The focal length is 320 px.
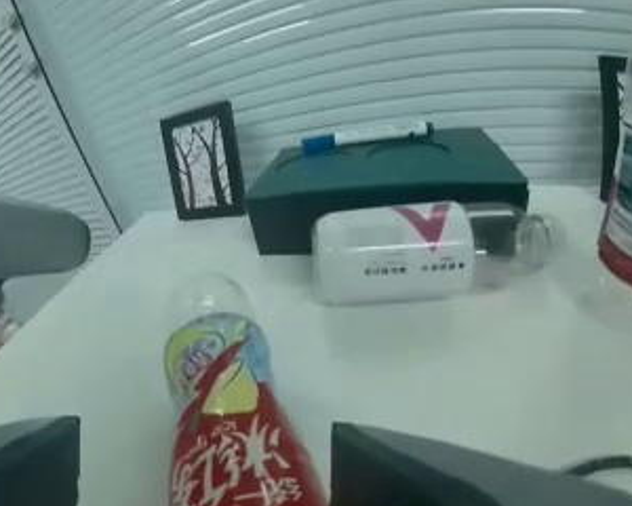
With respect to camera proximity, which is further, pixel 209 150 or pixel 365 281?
pixel 209 150

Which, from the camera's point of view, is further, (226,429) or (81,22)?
(81,22)

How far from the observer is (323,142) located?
36.9 cm

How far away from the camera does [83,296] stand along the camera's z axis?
0.323m

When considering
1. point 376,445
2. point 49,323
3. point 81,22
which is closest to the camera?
point 376,445

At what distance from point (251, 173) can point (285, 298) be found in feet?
0.824

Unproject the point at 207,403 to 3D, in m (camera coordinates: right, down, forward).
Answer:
(-0.042, 0.064, 0.120)

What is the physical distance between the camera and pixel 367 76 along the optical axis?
0.373 meters

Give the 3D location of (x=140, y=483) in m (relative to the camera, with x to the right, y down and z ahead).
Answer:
(-0.097, 0.143, 0.146)

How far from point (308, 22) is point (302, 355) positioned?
0.363m

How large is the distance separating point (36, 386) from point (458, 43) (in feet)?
1.855

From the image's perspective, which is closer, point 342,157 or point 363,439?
point 363,439

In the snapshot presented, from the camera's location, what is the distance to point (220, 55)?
0.376m

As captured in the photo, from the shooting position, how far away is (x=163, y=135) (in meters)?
0.411

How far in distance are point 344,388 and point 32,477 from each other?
0.182m

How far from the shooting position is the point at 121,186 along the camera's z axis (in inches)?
20.37

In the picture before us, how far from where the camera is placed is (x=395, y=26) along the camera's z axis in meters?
0.336

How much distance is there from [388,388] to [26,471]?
19.4 cm

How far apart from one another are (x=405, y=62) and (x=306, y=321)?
31.1cm

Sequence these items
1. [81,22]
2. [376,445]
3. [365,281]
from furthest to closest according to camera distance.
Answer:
[81,22], [365,281], [376,445]

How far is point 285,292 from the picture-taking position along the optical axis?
11.33 inches

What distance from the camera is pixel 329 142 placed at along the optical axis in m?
0.368

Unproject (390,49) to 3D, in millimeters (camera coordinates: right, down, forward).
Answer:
(97, -229, 351)
